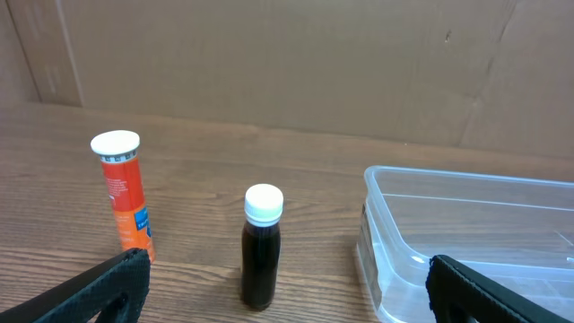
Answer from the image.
Prompt: Camera view: the orange bottle left or right of the gripper?
Response: Left.

Prompt: Please report the left/right offset of the container at column 491, row 220 from the gripper.
Response: 238 millimetres right.

